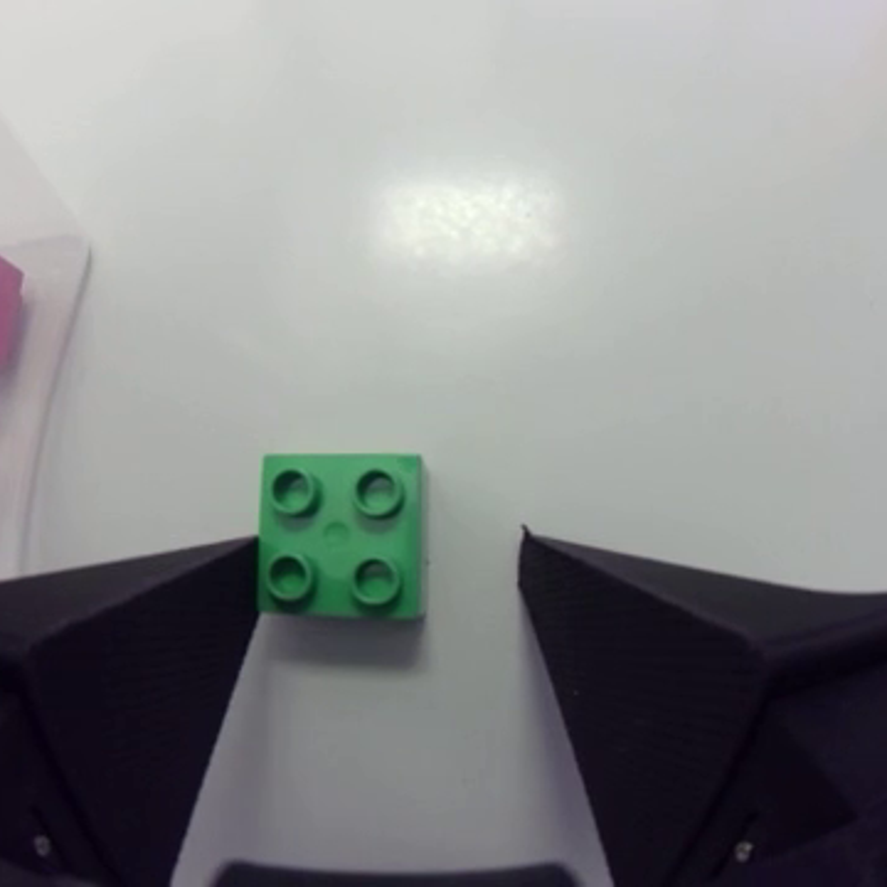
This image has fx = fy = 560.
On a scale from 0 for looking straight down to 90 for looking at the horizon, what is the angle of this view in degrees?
11°
